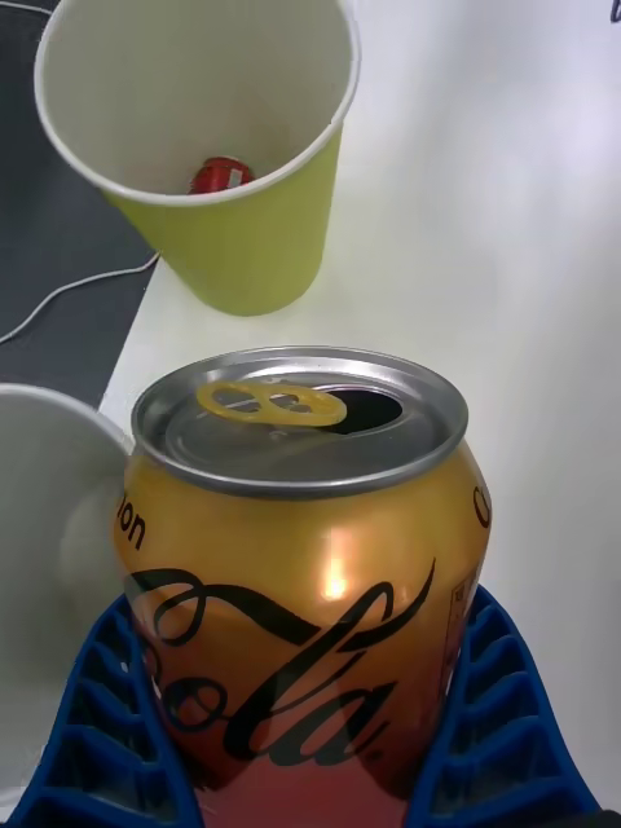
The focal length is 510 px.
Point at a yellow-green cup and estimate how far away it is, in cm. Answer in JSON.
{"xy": [139, 105], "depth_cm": 41.7}
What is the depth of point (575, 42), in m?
0.583
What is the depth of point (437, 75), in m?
0.581
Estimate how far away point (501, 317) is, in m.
0.519
